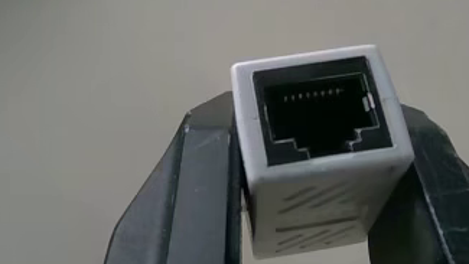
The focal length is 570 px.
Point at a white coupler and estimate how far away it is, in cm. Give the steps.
Pixel: (316, 153)
Edge pixels: (242, 161), (407, 138)
Span in the image = √((407 - 242)² + (161 - 138)²) = 167 px
True span ≈ 2.1 cm
Distance = focal length · true span / span in the image = 570 · 2.1 / 167 = 7.2 cm
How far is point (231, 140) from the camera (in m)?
0.075
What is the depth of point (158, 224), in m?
0.064
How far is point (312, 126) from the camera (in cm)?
7.8
